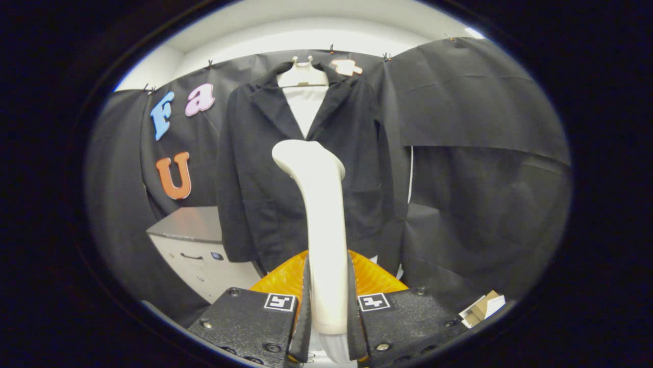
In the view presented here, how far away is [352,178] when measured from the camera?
1.240ft

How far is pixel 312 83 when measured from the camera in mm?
354

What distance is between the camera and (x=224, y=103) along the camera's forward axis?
63.5 cm

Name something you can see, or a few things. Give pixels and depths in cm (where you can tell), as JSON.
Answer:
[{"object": "white hanger", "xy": [303, 73]}, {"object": "small cardboard box", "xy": [483, 306]}, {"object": "cream garment steamer", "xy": [319, 214], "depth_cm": 12.7}, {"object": "black jacket", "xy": [262, 187], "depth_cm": 34.7}, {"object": "low white cabinet", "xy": [196, 245]}]

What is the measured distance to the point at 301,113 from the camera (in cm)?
35.6

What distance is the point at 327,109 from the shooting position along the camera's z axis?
1.134 feet

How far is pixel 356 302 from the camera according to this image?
0.207ft

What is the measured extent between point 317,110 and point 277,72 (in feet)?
0.648

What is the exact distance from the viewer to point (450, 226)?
27.72 inches

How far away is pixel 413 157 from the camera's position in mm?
894

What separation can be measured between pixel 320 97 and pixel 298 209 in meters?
0.320

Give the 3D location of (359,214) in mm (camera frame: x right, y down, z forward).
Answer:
(69, 81, 391)

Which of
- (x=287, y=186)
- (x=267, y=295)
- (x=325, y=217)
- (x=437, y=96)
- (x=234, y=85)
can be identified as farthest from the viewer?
(x=234, y=85)

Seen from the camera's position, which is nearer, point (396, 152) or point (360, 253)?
point (360, 253)

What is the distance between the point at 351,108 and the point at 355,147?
0.120m

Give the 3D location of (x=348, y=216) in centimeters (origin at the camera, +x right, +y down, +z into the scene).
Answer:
(4.2, 8.5, 38.6)

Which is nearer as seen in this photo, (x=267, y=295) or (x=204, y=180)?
(x=267, y=295)

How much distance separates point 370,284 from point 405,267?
1.222 metres
